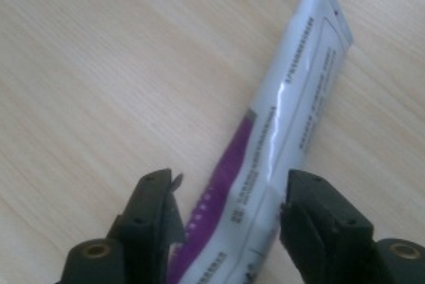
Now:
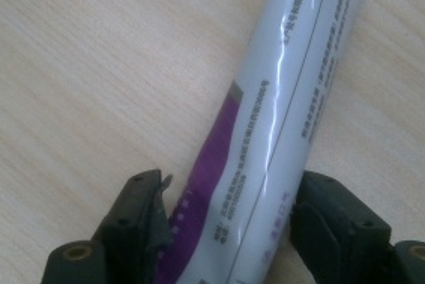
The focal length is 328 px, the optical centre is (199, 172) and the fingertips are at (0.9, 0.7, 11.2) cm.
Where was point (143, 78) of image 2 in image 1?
[174, 105]
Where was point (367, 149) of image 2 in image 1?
[347, 169]
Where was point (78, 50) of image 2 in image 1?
[124, 79]
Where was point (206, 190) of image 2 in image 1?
[225, 185]
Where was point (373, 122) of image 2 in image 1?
[351, 149]
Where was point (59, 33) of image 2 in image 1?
[110, 67]
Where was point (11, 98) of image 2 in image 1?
[67, 112]
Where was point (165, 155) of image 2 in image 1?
[190, 163]
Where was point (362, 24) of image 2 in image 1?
[343, 78]
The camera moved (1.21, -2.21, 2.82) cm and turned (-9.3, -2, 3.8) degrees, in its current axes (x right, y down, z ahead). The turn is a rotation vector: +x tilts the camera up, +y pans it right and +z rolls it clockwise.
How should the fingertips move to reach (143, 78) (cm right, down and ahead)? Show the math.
Match in image 1: (174, 105)
Lens distortion: small
With the camera's turn undone = (174, 105) rotated by (9.3, 2, -3.8) degrees = (178, 49)
Shift in x = 178 - 143 = 35 px
Pixels from centre = 178 - 199 = -21 px
Depth = (focal length · move right - pixels from centre · move ahead) / shift = (328 · 1.21 - (-21) · 2.82) / 35 = (396.88 - (-59.22)) / 35 = 456.1 / 35 = 13.0 cm
Right of the camera = (x - centre x) · depth / focal length = (143 - 199) · 13.0 / 328 = -2.2 cm
Down from the camera = (y - centre y) · depth / focal length = (78 - 172) · 13.0 / 328 = -3.7 cm
Offset = (right, down, depth) - fingertips = (-2.2, -3.7, 13.0) - (0.9, 0.7, 11.2) = (-3.1, -4.4, 1.8) cm
Would the fingertips close on that exact spot? no
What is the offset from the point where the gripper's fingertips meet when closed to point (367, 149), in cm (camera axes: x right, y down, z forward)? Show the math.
Match in image 1: (347, 169)
Lens distortion: small
With the camera's turn undone = (347, 169) rotated by (9.3, 2, -3.8) degrees = (361, 104)
Shift in y = 104 - 149 = -45 px
Pixels from centre = 104 - 172 = -68 px
Depth = (focal length · move down - pixels from centre · move ahead) / shift = (328 · (-2.21) - (-68) · 2.82) / (-45) = (-724.88 - (-191.76)) / (-45) = -533.12 / (-45) = 11.8 cm
Right of the camera = (x - centre x) · depth / focal length = (367 - 199) · 11.8 / 328 = 6.0 cm
Down from the camera = (y - centre y) · depth / focal length = (149 - 172) · 11.8 / 328 = -0.8 cm
Offset = (right, down, depth) - fingertips = (6.0, -0.8, 11.8) - (0.9, 0.7, 11.2) = (5.1, -1.5, 0.6) cm
Would the fingertips close on that exact spot? no
